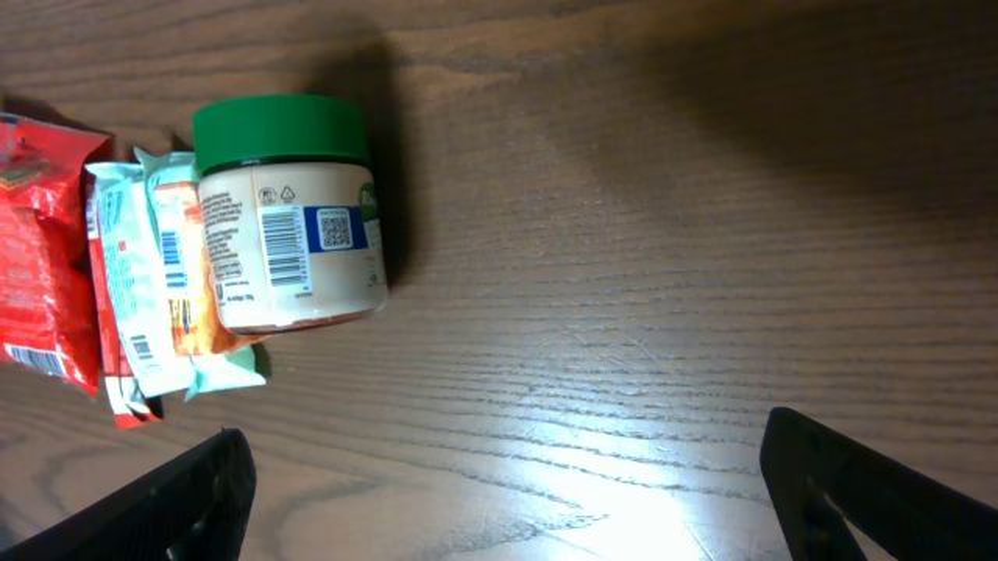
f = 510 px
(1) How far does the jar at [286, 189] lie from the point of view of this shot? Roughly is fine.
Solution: From the lens, the jar at [286, 189] is about 18 centimetres away.
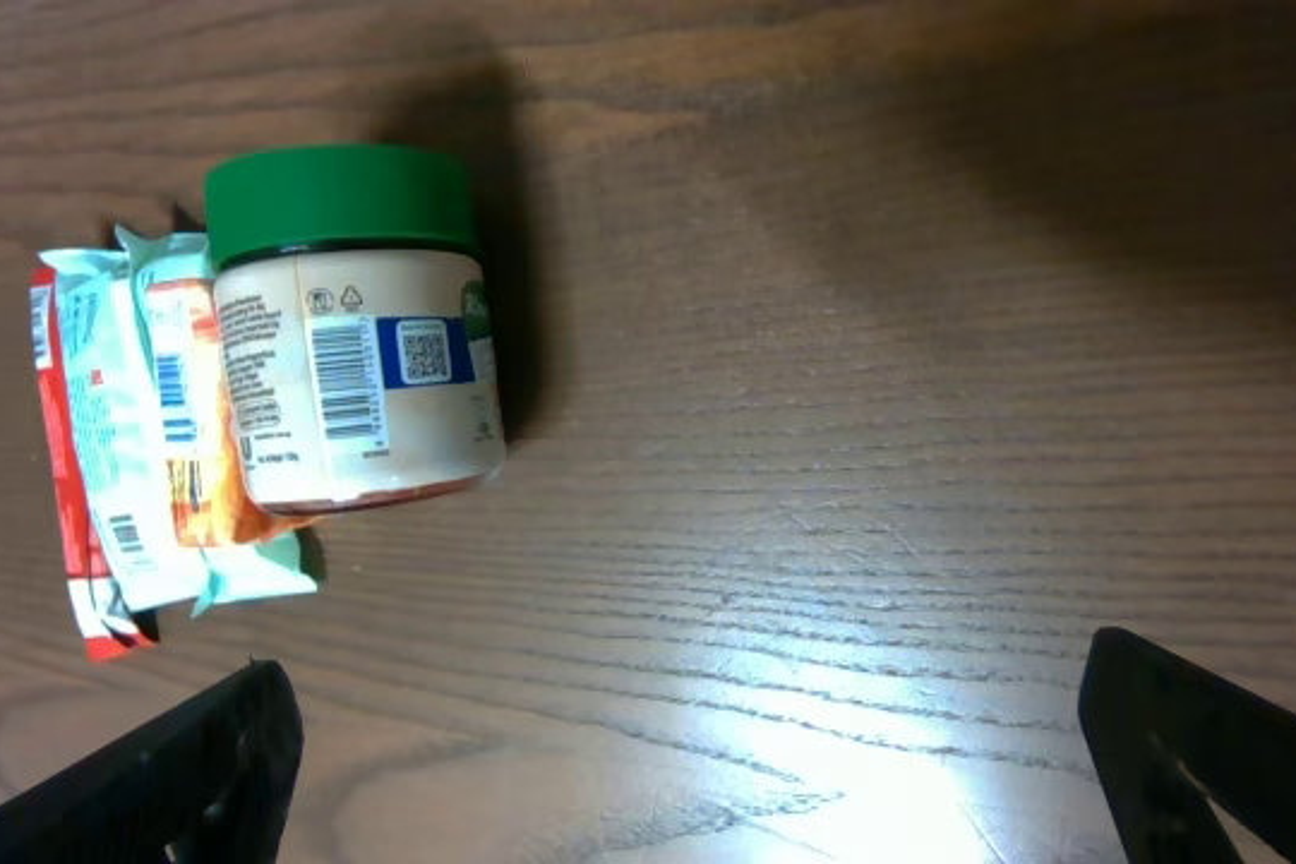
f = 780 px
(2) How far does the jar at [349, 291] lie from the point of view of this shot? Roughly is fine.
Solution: From the lens, the jar at [349, 291] is about 18 centimetres away.
